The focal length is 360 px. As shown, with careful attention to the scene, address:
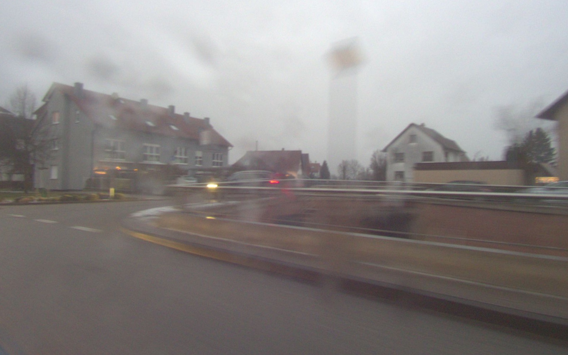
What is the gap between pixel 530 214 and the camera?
409 cm

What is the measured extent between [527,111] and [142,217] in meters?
16.2

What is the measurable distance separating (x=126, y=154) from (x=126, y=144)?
960 millimetres

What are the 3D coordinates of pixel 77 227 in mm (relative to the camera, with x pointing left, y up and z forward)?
(5550, -1305, 9441)

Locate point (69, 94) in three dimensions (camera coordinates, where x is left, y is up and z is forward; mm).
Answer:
(22283, 8397, 36026)

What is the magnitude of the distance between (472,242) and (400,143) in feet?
137

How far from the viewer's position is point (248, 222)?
39.9 ft

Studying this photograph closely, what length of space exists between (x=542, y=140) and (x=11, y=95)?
34.9 metres

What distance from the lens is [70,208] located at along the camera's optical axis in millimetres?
15321

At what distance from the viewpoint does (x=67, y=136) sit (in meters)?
36.2

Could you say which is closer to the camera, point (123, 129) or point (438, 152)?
point (123, 129)

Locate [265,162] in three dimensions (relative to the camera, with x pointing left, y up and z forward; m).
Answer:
(3.73, 2.88, 69.00)

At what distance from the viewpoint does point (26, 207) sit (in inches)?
669

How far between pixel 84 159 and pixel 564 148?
4171 centimetres

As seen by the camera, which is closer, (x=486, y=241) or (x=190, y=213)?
(x=190, y=213)

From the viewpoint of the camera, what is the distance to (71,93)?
3650cm

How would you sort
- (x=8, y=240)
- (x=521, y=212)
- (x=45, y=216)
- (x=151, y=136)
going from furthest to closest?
(x=151, y=136) → (x=45, y=216) → (x=8, y=240) → (x=521, y=212)

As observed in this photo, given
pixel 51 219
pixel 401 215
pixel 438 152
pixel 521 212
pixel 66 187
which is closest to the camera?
pixel 521 212

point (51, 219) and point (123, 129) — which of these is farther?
point (123, 129)

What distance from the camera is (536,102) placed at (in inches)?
609

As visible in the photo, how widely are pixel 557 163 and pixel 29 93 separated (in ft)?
138

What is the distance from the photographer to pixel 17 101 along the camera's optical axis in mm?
27624

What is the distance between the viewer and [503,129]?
16.0 metres
